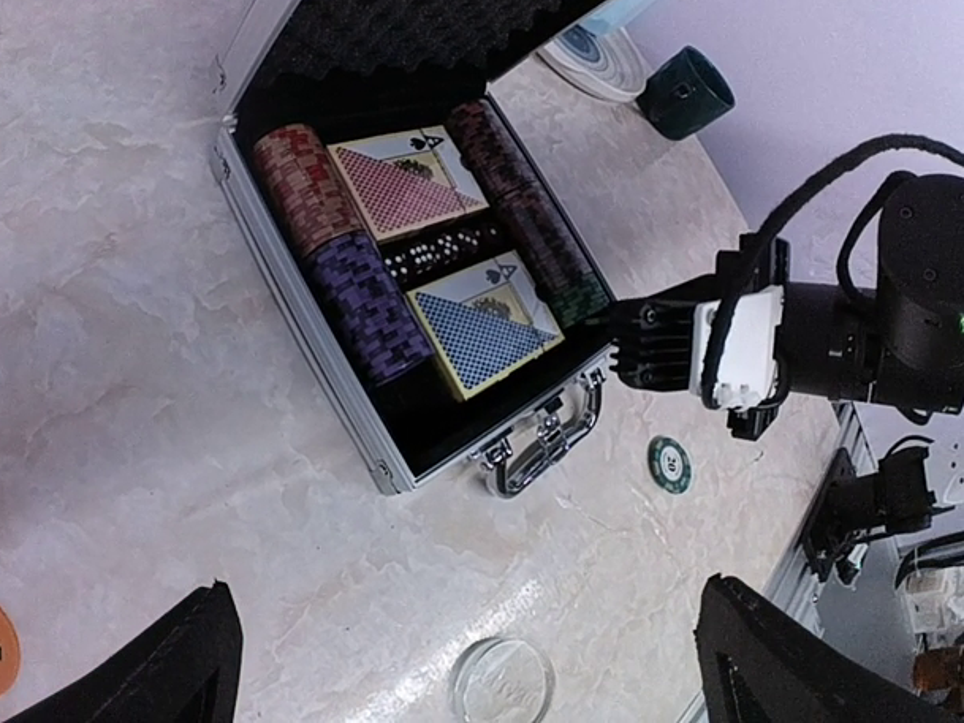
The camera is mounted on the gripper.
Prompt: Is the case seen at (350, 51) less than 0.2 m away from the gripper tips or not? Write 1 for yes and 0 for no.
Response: 0

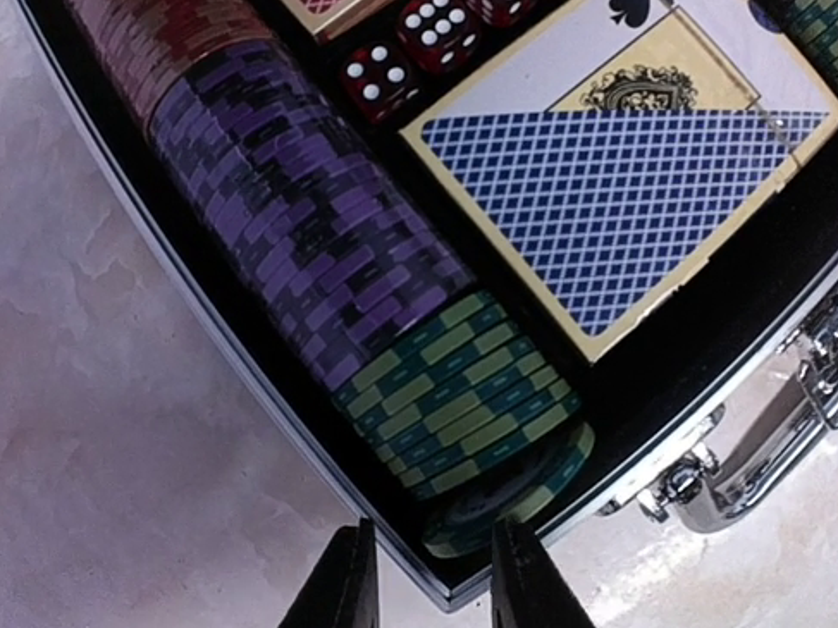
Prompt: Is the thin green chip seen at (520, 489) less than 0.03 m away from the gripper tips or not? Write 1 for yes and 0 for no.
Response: 1

